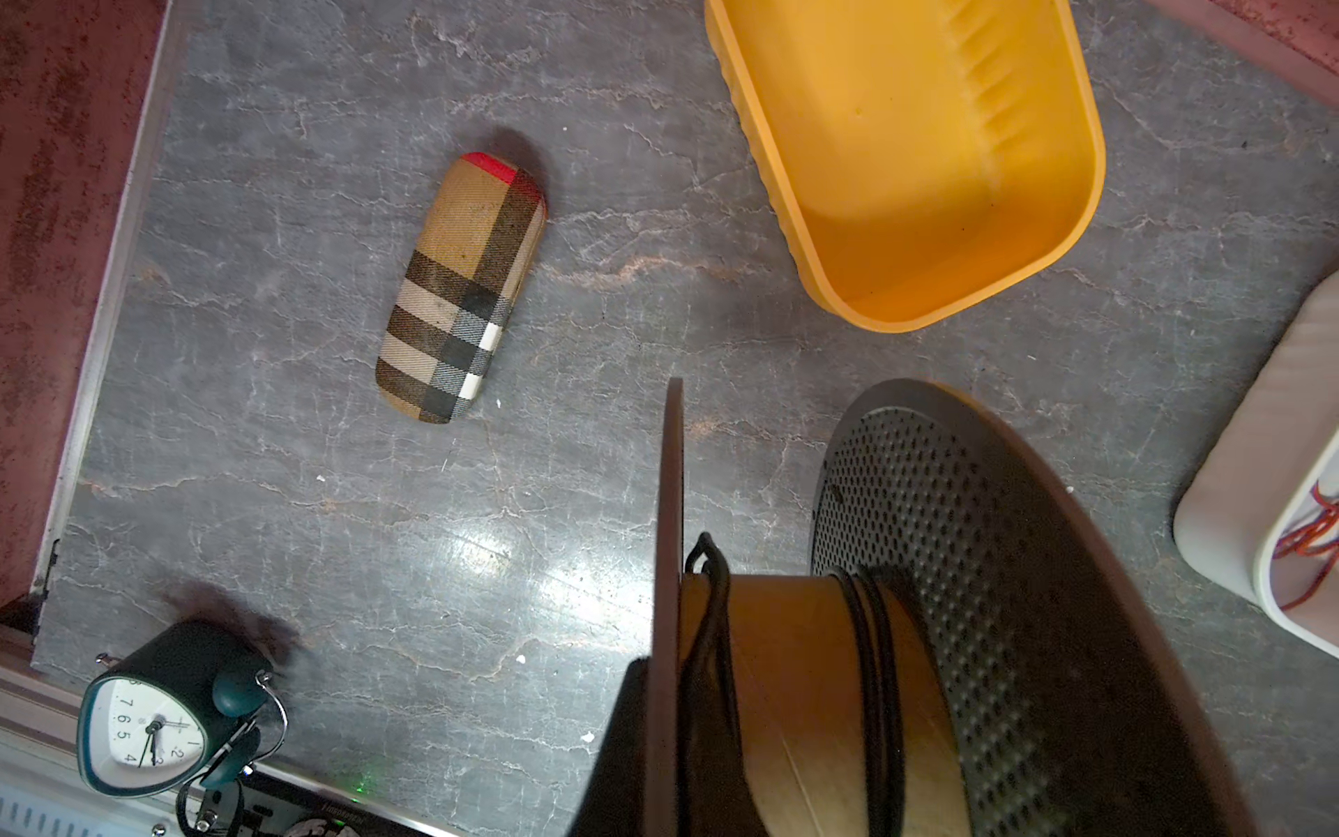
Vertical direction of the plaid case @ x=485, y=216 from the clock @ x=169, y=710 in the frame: up
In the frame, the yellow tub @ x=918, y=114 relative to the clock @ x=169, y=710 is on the right.
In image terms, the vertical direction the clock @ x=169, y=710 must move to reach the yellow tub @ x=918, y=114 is up.
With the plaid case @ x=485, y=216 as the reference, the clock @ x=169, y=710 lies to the left in the picture.
